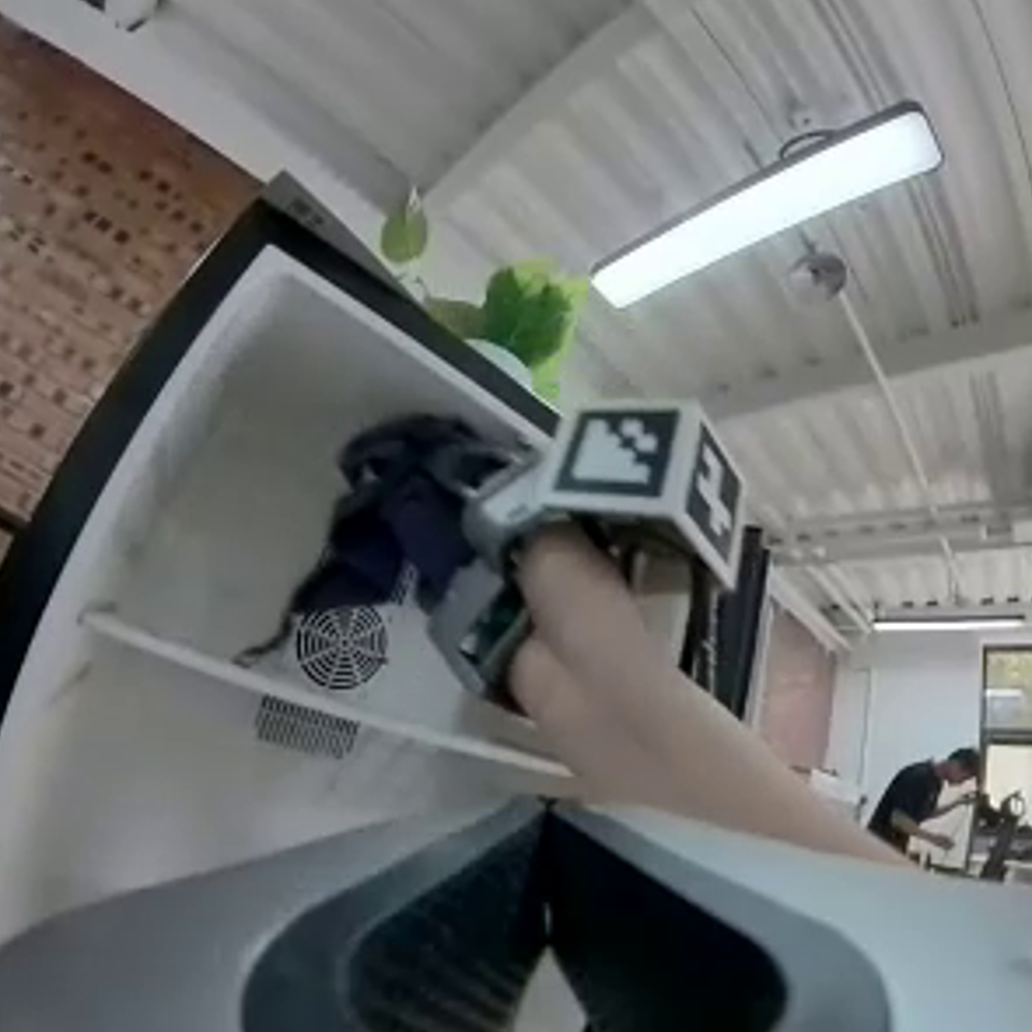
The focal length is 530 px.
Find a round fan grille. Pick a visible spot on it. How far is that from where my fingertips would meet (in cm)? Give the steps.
Where the fingertips would meet: at (580, 784), depth: about 11.0 cm
Round fan grille: at (341, 648), depth: about 42.6 cm
Forward = object depth - fingertip depth = 42.6 - 11.0 = 31.6 cm
Right of the fingertips: about -17.9 cm
Down from the fingertips: about 3.9 cm
Straight-line distance = sqrt(forward^2 + right^2 + down^2) = sqrt(31.6^2 + (-17.9)^2 + 3.9^2) = 36.5 cm
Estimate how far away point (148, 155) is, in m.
1.274
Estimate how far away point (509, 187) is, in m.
1.866
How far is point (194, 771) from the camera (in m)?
0.346
